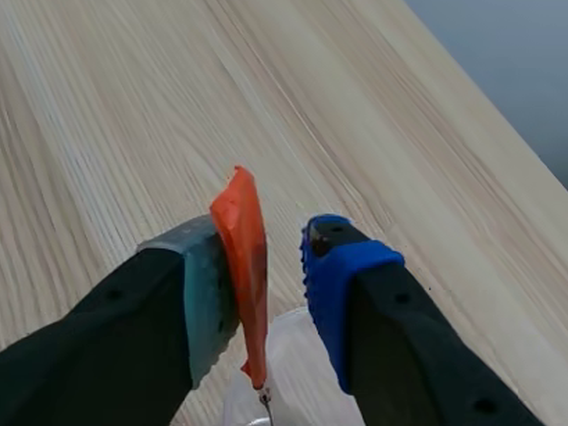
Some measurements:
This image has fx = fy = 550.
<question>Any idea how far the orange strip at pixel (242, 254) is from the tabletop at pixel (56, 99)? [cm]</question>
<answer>26.8 cm.</answer>
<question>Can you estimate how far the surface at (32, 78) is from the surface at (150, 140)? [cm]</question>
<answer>7.9 cm.</answer>
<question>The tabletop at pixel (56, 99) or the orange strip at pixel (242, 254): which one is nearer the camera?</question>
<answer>The orange strip.</answer>
